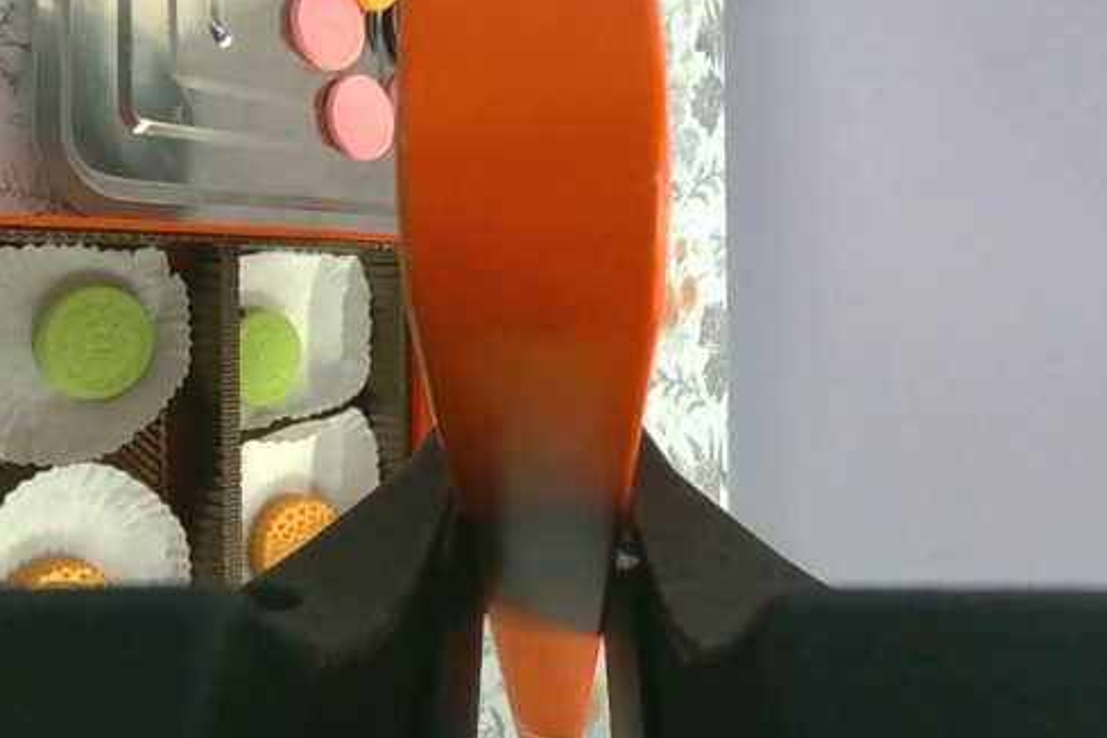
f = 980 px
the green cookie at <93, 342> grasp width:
4 centimeters
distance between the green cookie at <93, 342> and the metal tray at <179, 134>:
10 centimeters
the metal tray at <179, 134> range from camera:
43 centimeters
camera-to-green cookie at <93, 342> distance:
38 centimeters
